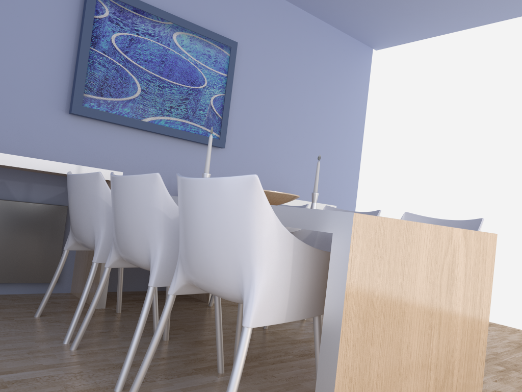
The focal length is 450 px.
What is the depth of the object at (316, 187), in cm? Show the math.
Edges: (319, 155), (313, 208)
True size: about 31.0 cm
Size in pixels = sqrt((319 - 313)^2 + (208 - 155)^2) = 53 px
Depth = focal length * true size / size in pixels = 450 * 31.0 / 53 = 263.2 cm
